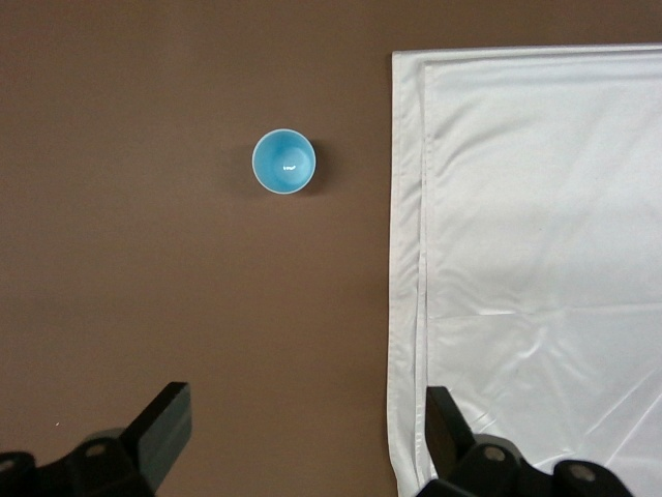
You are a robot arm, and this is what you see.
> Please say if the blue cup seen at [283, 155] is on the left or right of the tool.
left
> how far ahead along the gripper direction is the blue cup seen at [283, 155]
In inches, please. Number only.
16.1
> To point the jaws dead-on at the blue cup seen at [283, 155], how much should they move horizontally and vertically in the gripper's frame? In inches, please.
2.4 to the left, 6.4 up
